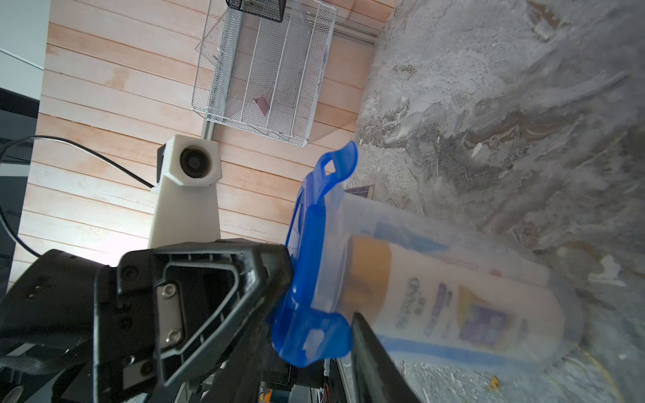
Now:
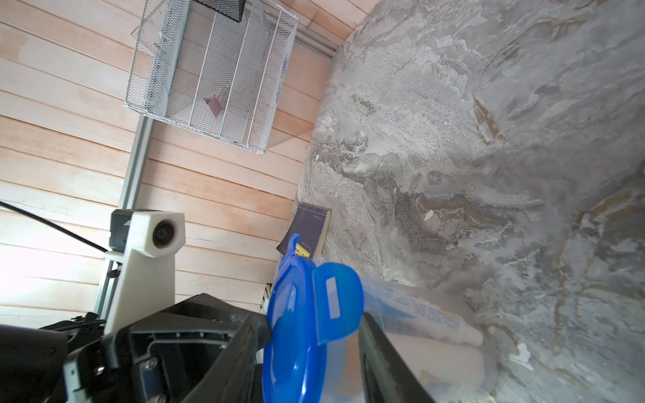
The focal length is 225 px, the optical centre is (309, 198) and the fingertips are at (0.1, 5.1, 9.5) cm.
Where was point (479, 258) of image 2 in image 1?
[541, 173]
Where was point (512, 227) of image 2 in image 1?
[585, 120]
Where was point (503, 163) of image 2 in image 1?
[569, 52]
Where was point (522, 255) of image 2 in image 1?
[601, 148]
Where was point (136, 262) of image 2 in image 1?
[168, 189]
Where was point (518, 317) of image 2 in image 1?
[599, 225]
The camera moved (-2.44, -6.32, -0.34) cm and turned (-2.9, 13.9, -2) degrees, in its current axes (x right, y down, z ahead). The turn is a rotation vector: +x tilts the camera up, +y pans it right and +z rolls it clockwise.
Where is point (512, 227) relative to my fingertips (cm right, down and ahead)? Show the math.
Match in image 1: (585, 120)
Lens distortion: small, but non-square pixels can throw off triangulation
Depth ≈ 16.3 cm
Right of the camera ≈ 14.8 cm
Down from the camera ≈ 1.9 cm
Offset = (right, down, depth) − fingertips = (14.8, 1.9, 16.3) − (0.1, 5.1, 9.5) = (14.7, -3.2, 6.8) cm
Between the fingers? no
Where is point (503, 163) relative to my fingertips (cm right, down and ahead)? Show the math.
Match in image 1: (569, 52)
Lens distortion: small, but non-square pixels can throw off triangulation
Depth ≈ 17.8 cm
Right of the camera ≈ 15.4 cm
Down from the camera ≈ -2.6 cm
Offset = (right, down, depth) − fingertips = (15.4, -2.6, 17.8) − (0.1, 5.1, 9.5) = (15.3, -7.7, 8.3) cm
Between the fingers? no
